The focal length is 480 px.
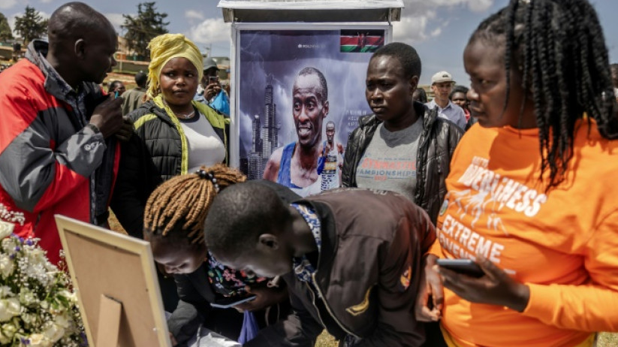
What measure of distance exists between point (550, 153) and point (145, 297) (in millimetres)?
993

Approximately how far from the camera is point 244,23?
9.86ft

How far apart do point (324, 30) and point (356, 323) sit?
208 centimetres

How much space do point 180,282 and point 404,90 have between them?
54.0 inches

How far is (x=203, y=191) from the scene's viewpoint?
1635mm

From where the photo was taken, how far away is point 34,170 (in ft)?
5.65

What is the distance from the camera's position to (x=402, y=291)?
141cm

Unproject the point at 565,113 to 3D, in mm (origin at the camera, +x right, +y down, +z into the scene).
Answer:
(589, -137, 1116)

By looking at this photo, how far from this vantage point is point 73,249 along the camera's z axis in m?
1.29

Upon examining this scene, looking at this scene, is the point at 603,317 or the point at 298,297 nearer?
the point at 603,317

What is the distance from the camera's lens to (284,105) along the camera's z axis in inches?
121

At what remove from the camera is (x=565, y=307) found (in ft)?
3.52

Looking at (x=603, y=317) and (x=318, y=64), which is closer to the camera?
(x=603, y=317)

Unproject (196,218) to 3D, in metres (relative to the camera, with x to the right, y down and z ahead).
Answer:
(-0.37, 0.15, 1.57)

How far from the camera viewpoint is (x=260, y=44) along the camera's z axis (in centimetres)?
305

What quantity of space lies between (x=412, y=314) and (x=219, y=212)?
648 millimetres

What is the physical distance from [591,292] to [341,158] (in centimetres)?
212

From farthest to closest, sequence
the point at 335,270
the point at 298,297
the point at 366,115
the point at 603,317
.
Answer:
the point at 366,115 > the point at 298,297 > the point at 335,270 > the point at 603,317

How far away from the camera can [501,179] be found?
4.06 ft

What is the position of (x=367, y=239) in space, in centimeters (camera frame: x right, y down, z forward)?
(16, 18, 134)

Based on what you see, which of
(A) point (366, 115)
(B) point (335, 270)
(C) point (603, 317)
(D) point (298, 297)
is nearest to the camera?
(C) point (603, 317)

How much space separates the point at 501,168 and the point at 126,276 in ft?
3.17

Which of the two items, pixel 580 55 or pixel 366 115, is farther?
pixel 366 115
